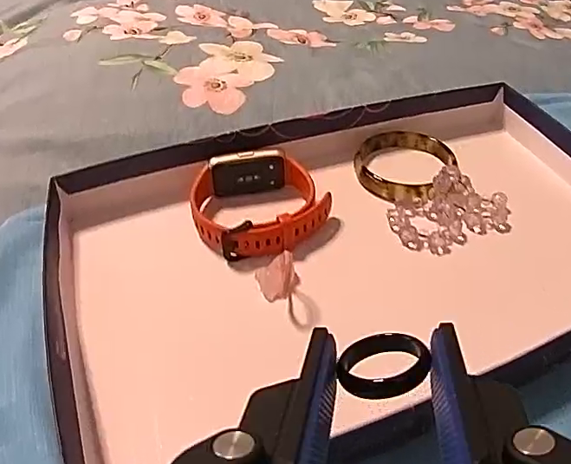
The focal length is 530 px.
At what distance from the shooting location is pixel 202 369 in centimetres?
21.7

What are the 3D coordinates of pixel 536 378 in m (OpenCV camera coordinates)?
(0.103, 0.063, 0.200)

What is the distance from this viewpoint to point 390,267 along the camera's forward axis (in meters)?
0.26

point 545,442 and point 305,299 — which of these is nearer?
point 545,442

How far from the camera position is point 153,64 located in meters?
0.53

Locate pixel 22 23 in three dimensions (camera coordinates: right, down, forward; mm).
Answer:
(-407, -298, 688)

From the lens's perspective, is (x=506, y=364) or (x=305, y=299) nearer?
(x=506, y=364)

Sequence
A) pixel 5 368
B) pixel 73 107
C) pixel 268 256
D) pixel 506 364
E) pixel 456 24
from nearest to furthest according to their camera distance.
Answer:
pixel 506 364, pixel 5 368, pixel 268 256, pixel 73 107, pixel 456 24

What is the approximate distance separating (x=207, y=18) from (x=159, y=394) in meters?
0.65

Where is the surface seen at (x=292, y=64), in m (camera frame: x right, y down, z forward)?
(0.004, -0.182, 0.565)

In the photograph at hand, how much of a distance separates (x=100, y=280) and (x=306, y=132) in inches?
5.68

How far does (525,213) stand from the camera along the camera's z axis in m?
0.28

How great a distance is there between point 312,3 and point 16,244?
0.71 m

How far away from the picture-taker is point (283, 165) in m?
0.29

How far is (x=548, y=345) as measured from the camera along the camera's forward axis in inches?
7.12

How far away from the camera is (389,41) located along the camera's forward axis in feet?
2.18

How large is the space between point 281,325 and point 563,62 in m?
0.60

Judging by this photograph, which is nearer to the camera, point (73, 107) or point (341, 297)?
point (341, 297)

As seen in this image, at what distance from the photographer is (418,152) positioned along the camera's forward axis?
1.069 feet

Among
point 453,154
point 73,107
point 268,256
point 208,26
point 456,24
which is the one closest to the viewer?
point 268,256

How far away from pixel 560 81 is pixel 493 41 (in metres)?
0.14

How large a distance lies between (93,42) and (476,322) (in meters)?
0.53

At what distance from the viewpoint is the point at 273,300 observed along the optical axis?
0.796 feet
